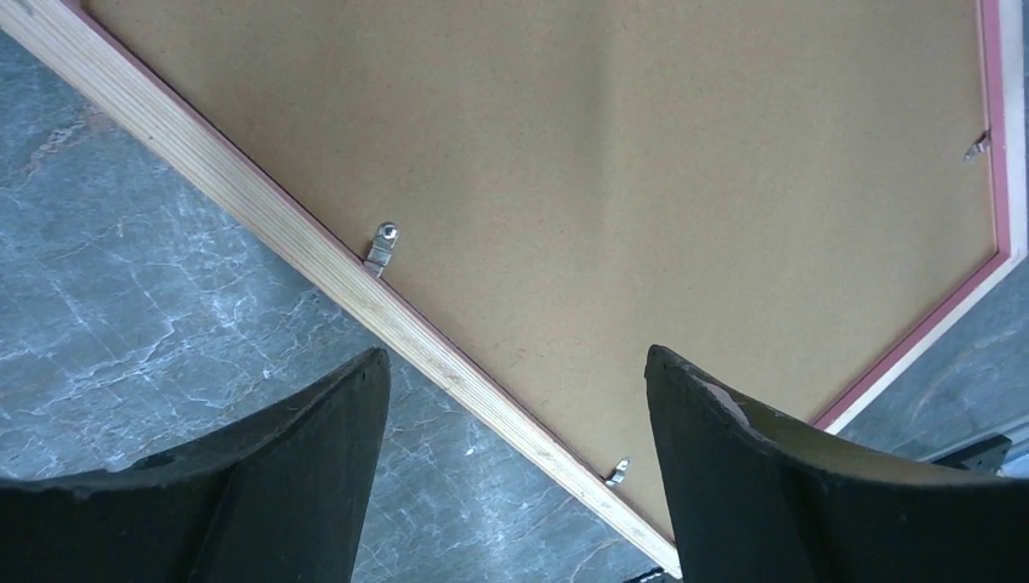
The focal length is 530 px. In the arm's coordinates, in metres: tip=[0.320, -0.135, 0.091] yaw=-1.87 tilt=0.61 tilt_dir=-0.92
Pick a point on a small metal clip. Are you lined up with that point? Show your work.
Small metal clip: pixel (380, 252)
Spot straight below the gripper: (443, 267)
Gap right in the picture ≈ -0.025 m
Gap up in the picture ≈ 0.010 m
Picture right, in the arm's axes = (cos(yaw), sin(yaw)) = (cos(-1.87), sin(-1.87)) = (-0.295, -0.956)
Picture up, in the arm's axes = (-sin(yaw), cos(yaw)) = (0.956, -0.295)
Move = gap right × picture right + gap up × picture up = -0.025 × (-0.295, -0.956) + 0.010 × (0.956, -0.295) = (0.017, 0.021) m
Target = tip + move = (0.320, -0.135) + (0.017, 0.021) = (0.337, -0.114) m
Length of the move = √(0.017² + 0.021²) = 0.027 m
Lined up (within 0.02 m)? 0.027 ≥ 0.02, so no
